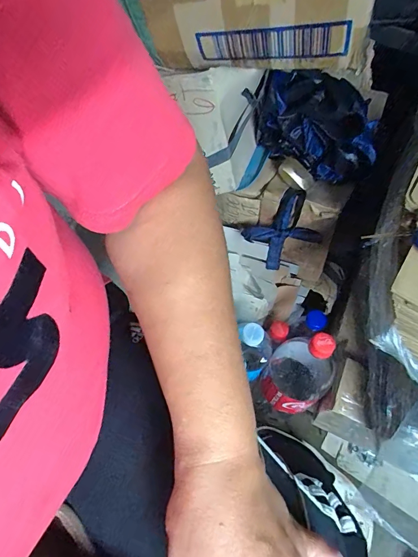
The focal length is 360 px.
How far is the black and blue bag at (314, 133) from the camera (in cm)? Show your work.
Opposite edges: (254, 127), (375, 127)
Real size ≈ 16.5 cm
Size in pixels = 375 − 254 = 121 px
Distance from the camera = focal length × real size / size in pixels = 360 × 16.5 / 121 = 49.1 cm
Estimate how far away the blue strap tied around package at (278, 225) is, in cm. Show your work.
Opposite edges: (244, 239), (305, 193)
Real size ≈ 11.1 cm
Size in pixels = √((305 − 244)² + (239 − 193)²) = 76 px
Distance from the camera = focal length × real size / size in pixels = 360 × 11.1 / 76 = 52.6 cm
